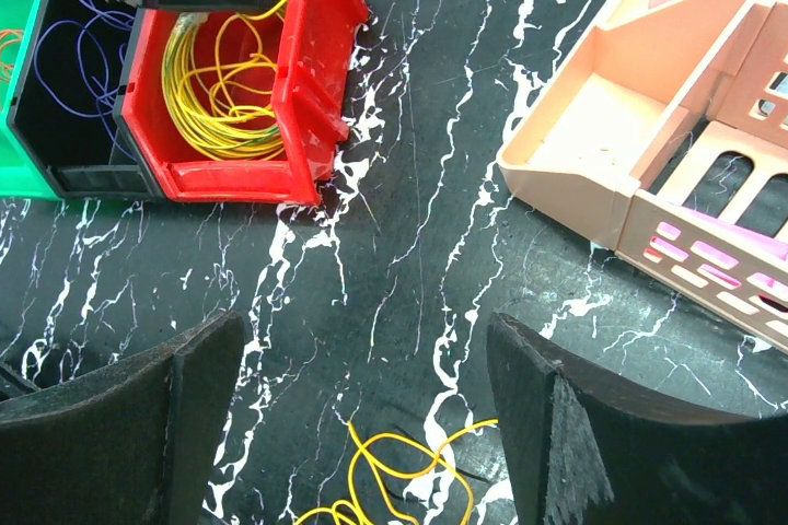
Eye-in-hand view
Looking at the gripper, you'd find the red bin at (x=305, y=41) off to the left in this shot.
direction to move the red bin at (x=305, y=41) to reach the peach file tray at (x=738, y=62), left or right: right
